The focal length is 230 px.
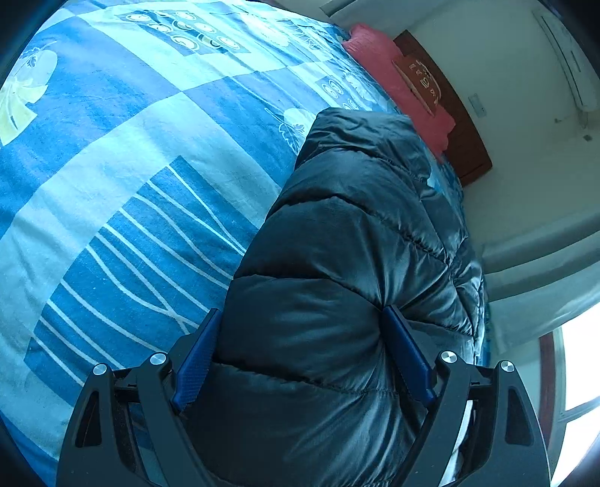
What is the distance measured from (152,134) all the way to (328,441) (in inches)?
6.94

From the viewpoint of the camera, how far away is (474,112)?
1.02 metres

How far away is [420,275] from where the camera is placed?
0.416ft

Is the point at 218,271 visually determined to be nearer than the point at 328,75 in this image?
Yes

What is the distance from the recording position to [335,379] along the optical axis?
0.269ft

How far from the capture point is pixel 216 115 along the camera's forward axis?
139 millimetres

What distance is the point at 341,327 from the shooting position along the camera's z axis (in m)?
0.09

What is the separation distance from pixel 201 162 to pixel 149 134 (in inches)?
1.55

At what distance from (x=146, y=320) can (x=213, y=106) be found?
0.15 m

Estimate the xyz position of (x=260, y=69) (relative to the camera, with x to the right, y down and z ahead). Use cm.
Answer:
(-4.9, -21.4, 20.5)

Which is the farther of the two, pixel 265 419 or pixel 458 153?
pixel 458 153

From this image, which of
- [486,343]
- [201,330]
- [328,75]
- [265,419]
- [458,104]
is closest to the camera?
[265,419]

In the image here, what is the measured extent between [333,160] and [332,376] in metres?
0.12

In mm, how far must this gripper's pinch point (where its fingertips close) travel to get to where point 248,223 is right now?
60

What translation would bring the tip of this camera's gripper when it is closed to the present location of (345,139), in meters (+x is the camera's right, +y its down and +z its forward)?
(0.034, -0.120, 0.029)

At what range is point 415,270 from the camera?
0.13 meters

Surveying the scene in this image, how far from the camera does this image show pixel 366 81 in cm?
65.1

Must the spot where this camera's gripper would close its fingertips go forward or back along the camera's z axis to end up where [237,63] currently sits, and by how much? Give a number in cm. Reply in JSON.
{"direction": "forward", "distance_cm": 5.0}

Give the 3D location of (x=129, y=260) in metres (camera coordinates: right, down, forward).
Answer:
(-0.077, 0.004, 0.081)

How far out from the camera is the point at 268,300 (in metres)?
0.09

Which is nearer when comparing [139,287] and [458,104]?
[139,287]

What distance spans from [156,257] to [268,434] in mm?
89

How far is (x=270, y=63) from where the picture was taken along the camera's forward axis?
0.23 metres

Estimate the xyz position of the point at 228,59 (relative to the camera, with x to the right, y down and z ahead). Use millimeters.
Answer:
(-78, -204, 172)

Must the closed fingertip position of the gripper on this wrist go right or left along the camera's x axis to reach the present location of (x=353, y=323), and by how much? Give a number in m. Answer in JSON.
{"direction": "right", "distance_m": 0.023}

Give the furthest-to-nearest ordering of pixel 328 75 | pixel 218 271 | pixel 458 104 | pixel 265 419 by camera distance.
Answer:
pixel 458 104
pixel 328 75
pixel 218 271
pixel 265 419

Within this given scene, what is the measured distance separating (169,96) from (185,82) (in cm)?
2.6
